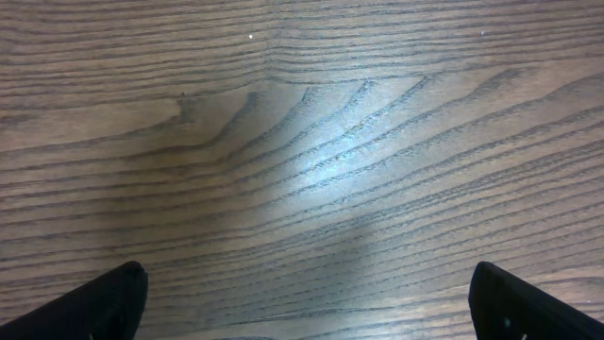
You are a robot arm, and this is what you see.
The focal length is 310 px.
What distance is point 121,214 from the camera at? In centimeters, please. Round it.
Approximately 16 cm.
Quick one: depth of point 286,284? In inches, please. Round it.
6 in from the camera.
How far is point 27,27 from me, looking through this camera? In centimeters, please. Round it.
Its depth is about 15 cm.
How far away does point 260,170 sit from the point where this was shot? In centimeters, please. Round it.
Close to 16 cm.
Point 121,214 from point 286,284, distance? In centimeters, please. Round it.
Around 9 cm.
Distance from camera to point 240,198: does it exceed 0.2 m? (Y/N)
N
